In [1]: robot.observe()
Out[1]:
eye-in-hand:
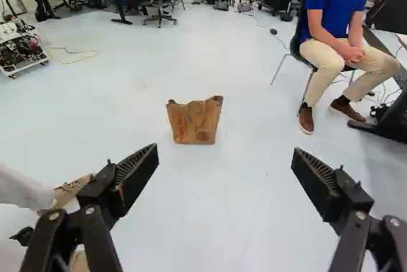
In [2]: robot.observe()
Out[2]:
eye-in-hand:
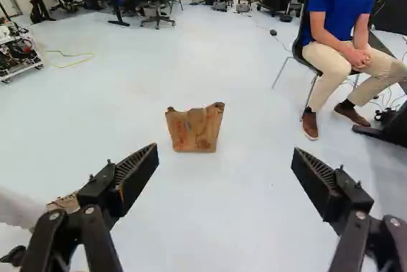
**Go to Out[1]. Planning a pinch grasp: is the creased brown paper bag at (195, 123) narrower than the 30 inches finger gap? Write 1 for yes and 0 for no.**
1

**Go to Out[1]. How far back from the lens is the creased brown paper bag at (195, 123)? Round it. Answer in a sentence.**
It's roughly 43 inches from the lens.

